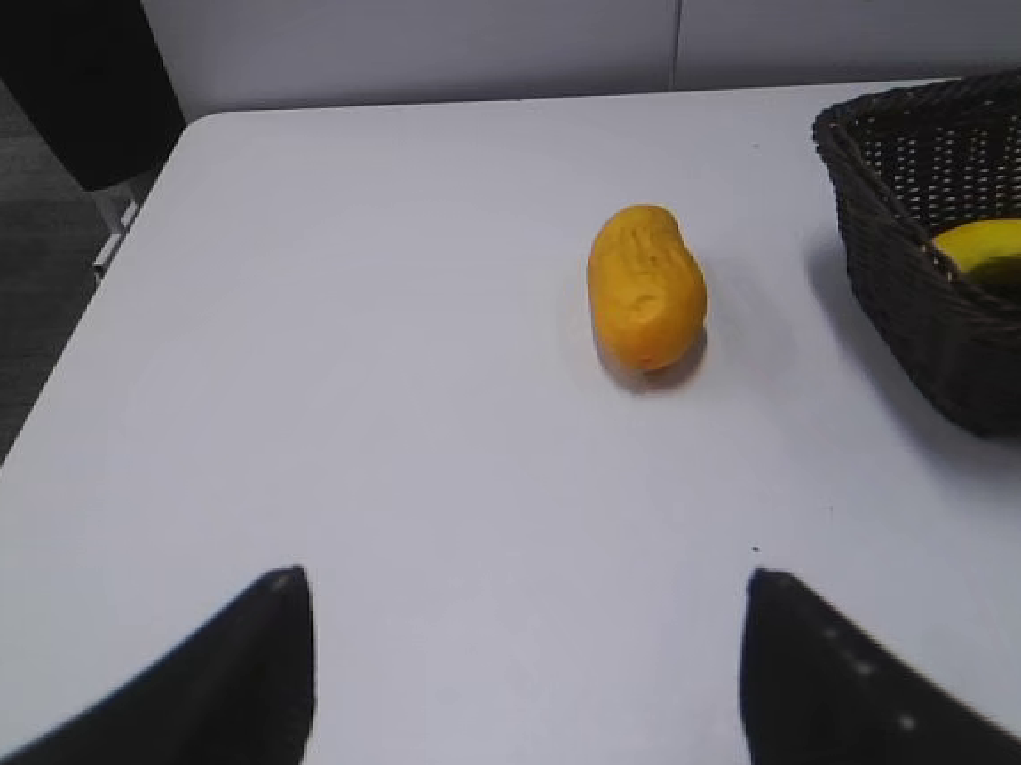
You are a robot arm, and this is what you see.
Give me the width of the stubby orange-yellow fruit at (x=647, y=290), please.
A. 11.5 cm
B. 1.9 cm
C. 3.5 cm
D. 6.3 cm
D
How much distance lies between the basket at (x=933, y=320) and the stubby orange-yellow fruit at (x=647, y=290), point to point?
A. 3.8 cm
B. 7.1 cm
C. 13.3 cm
C
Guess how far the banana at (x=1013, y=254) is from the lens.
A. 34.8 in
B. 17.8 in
B
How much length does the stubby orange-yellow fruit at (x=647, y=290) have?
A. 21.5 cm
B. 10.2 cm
B
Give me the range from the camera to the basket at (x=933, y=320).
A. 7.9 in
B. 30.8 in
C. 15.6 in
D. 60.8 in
C
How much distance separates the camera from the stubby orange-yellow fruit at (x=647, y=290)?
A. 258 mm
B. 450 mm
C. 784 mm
B
